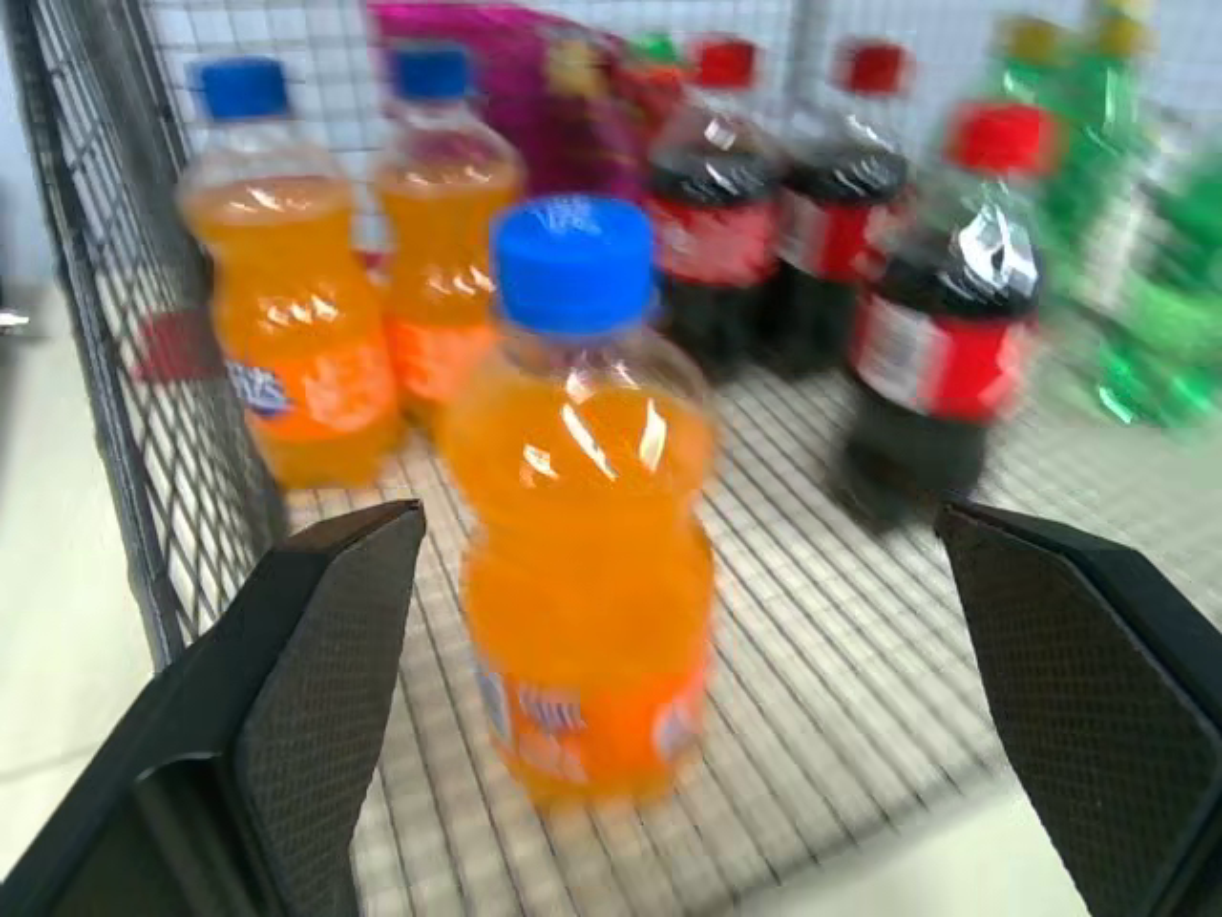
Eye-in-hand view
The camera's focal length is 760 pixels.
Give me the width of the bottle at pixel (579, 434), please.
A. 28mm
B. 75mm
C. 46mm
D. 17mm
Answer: C
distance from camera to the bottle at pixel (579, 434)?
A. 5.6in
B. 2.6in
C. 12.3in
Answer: A
